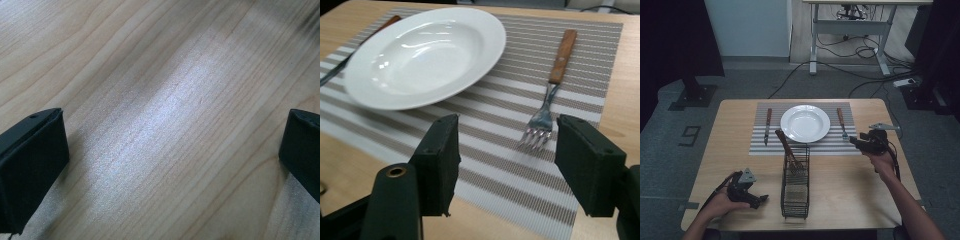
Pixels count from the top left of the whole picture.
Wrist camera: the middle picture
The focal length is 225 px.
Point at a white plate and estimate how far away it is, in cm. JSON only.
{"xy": [426, 58], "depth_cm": 32.5}
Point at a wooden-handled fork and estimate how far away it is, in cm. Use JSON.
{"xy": [553, 81], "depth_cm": 25.3}
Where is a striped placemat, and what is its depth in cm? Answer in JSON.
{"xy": [589, 42], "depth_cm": 29.2}
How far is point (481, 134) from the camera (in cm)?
23.0
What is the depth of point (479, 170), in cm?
20.6
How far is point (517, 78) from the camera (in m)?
0.27
